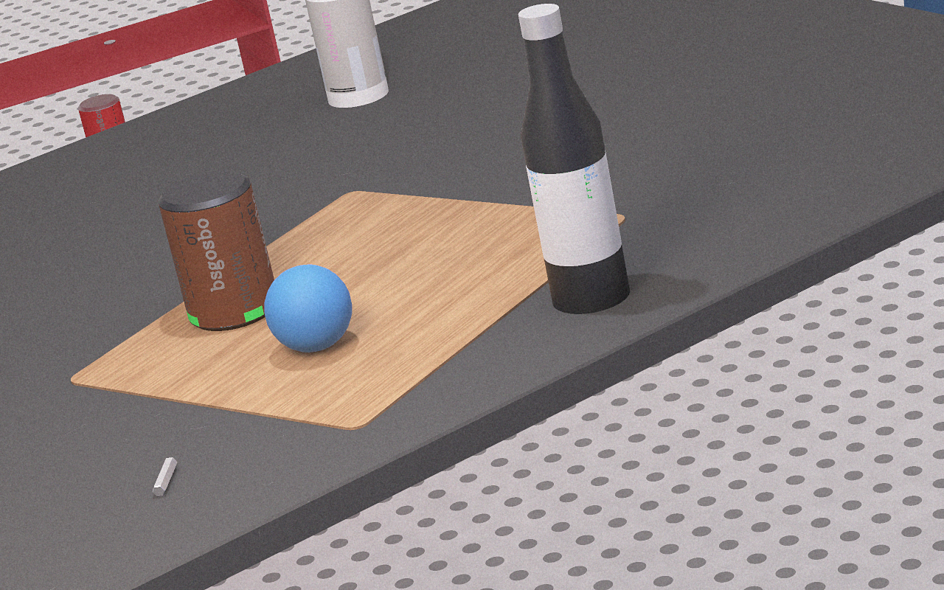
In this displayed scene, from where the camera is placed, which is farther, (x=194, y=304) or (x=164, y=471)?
(x=194, y=304)

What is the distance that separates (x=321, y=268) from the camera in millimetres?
1820

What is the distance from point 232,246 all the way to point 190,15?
2055 mm

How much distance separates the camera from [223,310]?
189.3 centimetres

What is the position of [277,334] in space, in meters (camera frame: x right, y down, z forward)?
(-0.146, 0.030, 1.814)

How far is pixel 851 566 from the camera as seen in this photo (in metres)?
3.09

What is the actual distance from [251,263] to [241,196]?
55 mm

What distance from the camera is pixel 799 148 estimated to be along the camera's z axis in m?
2.03

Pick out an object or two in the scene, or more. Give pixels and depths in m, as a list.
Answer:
- bottle (568, 175): 1.767 m
- can (217, 249): 1.873 m

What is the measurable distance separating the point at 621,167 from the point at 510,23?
1.536 ft

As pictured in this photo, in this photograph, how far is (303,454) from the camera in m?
1.69

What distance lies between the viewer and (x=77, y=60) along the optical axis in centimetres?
376.1

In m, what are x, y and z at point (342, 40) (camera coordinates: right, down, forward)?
(-0.125, -0.245, 2.321)

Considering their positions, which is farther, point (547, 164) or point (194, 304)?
point (194, 304)

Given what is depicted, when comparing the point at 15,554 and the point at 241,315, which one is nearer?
the point at 15,554

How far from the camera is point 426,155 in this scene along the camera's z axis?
218.6 cm

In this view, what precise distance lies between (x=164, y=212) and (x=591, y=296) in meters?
0.34

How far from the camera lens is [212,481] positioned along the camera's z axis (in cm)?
167.6
